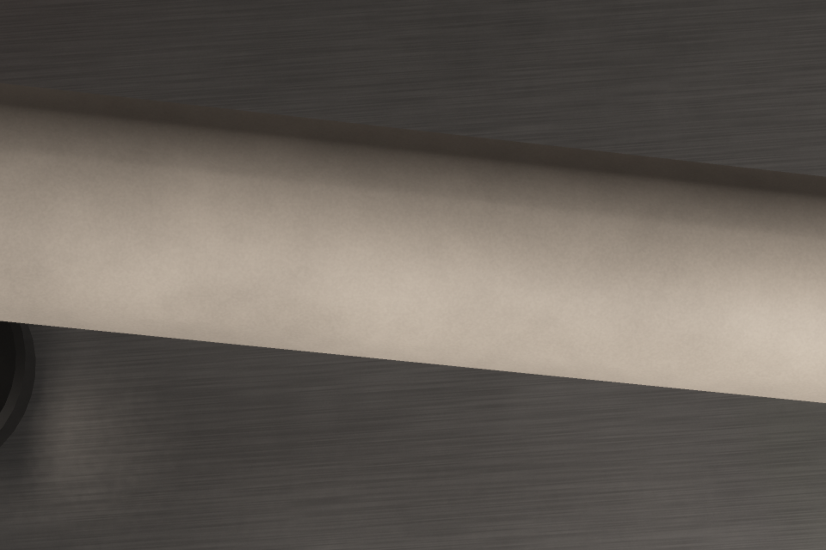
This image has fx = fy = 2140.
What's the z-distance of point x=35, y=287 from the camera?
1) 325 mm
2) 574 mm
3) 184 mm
2

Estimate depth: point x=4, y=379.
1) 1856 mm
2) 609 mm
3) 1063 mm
3

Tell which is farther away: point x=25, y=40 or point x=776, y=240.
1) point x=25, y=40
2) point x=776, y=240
1

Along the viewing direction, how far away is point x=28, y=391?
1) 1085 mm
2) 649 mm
1

